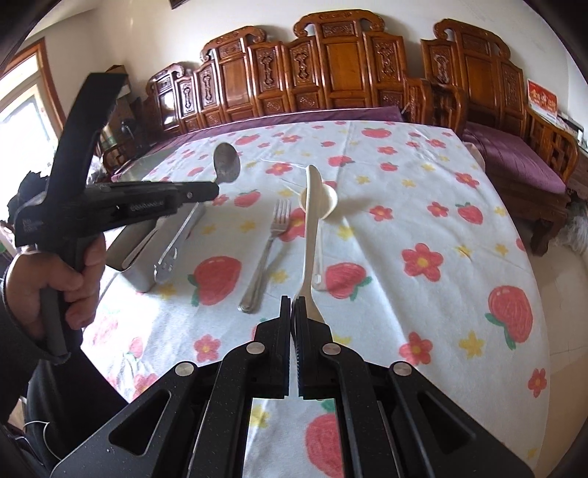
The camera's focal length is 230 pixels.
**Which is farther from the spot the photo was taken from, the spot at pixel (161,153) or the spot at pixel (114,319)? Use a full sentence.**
For the spot at pixel (161,153) versus the spot at pixel (114,319), the deeper object is the spot at pixel (161,153).

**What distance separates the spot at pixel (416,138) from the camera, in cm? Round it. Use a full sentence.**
The camera sees the spot at pixel (416,138) at a depth of 46cm.

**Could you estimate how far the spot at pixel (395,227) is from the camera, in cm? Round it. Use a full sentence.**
Seen from the camera, the spot at pixel (395,227) lies at a depth of 29cm.

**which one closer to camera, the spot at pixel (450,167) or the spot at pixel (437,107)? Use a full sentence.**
The spot at pixel (450,167) and the spot at pixel (437,107) differ in depth, and the closer of them is the spot at pixel (450,167).

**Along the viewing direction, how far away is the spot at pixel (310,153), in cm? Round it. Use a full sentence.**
The camera sees the spot at pixel (310,153) at a depth of 48cm.

